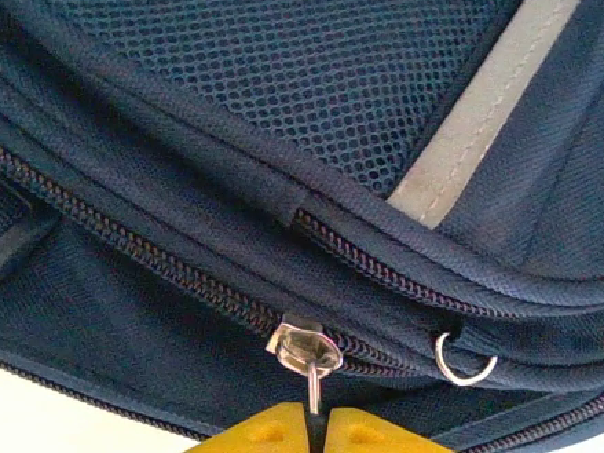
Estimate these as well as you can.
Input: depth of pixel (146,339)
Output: ~4.4 inches
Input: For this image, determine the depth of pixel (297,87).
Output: ~3.8 inches
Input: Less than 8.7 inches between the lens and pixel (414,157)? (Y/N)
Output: Y
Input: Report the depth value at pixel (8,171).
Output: ~3.5 inches
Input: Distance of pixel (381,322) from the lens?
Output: ~3.7 inches
